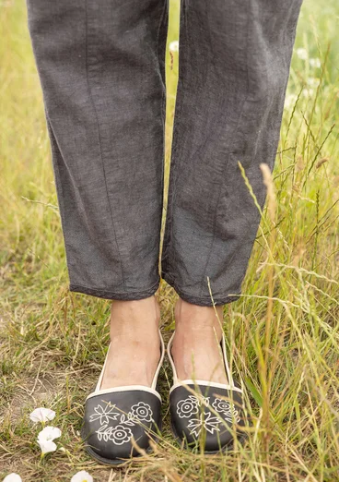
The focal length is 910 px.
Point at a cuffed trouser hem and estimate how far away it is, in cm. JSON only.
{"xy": [116, 294], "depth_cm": 124.7}
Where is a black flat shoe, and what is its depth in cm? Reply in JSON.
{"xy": [122, 419], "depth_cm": 118.6}
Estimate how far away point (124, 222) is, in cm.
119.9
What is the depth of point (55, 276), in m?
1.564
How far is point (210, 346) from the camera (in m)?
1.260
